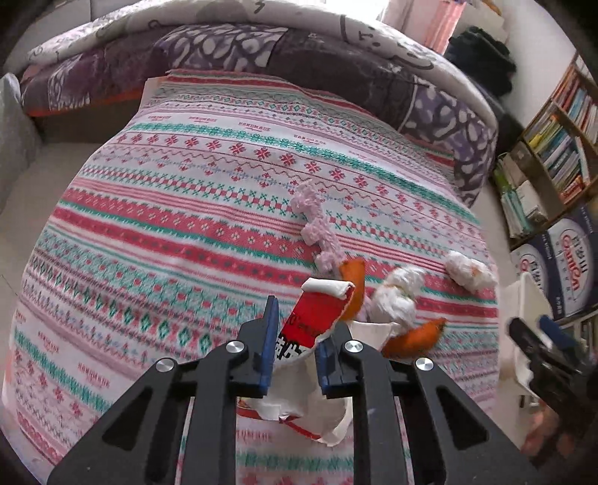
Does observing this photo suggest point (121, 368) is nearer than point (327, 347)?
No

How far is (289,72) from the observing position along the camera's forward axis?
1.038 feet

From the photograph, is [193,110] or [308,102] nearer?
[193,110]

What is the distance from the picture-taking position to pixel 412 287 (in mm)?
175

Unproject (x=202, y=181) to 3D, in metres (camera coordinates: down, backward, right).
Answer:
(-0.067, -0.214, -0.093)

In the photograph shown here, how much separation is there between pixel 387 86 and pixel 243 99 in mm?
253

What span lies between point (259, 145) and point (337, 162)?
0.090m

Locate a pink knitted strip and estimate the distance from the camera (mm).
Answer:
(318, 228), 206 mm

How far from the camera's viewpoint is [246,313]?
0.174 metres

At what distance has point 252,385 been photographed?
2.55 inches

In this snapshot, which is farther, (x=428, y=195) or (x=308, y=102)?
(x=308, y=102)

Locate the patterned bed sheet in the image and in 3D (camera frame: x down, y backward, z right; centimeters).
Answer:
(168,224), at (-2.1, -19.0, -11.6)

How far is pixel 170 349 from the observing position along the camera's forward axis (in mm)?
148

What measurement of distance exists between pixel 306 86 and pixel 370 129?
0.453ft

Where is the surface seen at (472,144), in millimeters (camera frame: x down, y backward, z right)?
(-212, -331, 365)

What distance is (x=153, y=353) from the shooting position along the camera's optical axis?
14.2cm

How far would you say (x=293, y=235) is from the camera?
0.686 ft

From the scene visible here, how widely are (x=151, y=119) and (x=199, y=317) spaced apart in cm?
27.8

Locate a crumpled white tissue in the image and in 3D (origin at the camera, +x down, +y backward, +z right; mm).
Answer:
(396, 299), at (41, -168, 81)

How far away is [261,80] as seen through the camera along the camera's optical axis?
0.313 metres
